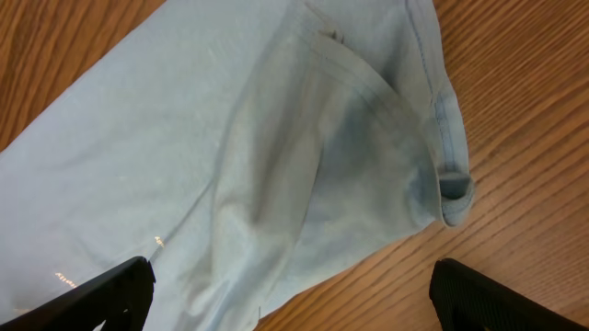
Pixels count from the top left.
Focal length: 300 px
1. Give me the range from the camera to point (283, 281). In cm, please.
approx. 25.6 cm
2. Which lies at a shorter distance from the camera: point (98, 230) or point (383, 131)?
point (383, 131)
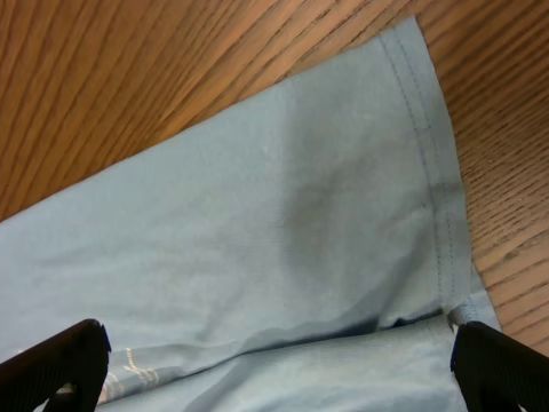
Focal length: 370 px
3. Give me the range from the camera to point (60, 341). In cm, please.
approx. 7.8 cm
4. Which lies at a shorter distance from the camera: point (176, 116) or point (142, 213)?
point (176, 116)
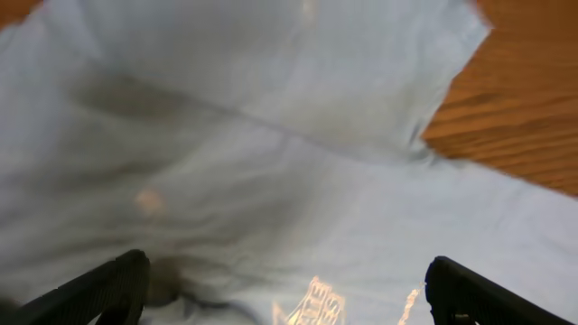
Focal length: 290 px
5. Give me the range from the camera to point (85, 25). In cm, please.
approx. 13.9 cm
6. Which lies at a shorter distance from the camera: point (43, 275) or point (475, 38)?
point (43, 275)
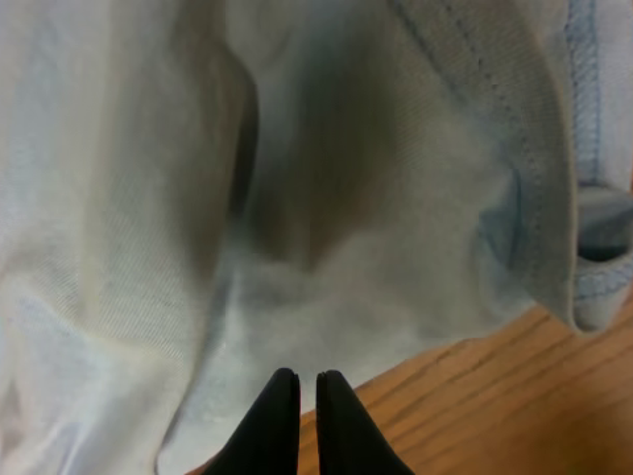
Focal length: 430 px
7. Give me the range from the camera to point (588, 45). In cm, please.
approx. 10.1 cm
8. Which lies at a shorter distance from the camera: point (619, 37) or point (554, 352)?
point (619, 37)
